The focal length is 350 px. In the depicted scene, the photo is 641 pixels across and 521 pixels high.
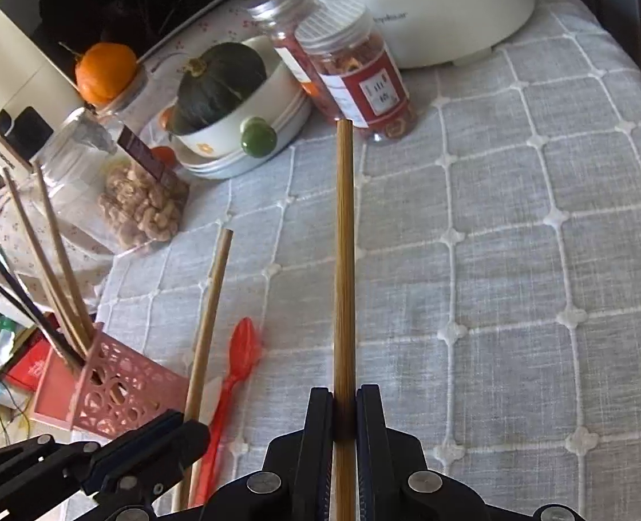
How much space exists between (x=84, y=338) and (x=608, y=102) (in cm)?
42.8

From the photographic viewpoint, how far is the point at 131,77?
0.448 meters

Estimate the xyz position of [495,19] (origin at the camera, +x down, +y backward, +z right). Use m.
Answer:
(-0.230, -0.324, 0.160)

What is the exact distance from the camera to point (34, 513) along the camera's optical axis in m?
0.121

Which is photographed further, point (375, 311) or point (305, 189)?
point (305, 189)

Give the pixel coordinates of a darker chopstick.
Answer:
[344,254]

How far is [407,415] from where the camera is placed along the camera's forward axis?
0.754ft

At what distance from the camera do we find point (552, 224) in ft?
0.801

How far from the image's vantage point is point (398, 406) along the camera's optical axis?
236 mm

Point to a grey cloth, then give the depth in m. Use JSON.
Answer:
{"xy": [546, 300], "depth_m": 0.223}

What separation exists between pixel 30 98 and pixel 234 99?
45.1 cm

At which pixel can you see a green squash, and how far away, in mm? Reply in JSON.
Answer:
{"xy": [225, 82], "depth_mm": 380}

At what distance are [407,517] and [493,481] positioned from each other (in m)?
0.151

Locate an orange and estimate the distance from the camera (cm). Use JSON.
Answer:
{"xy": [106, 71], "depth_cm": 41.4}

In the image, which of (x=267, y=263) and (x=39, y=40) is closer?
(x=267, y=263)

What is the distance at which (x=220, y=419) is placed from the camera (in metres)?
0.286

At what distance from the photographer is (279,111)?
38.7cm

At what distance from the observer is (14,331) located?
772mm

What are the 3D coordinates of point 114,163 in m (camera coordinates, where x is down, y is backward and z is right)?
(-0.108, -0.414, -0.225)

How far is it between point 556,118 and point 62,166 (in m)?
0.450

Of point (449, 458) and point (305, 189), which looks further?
point (305, 189)
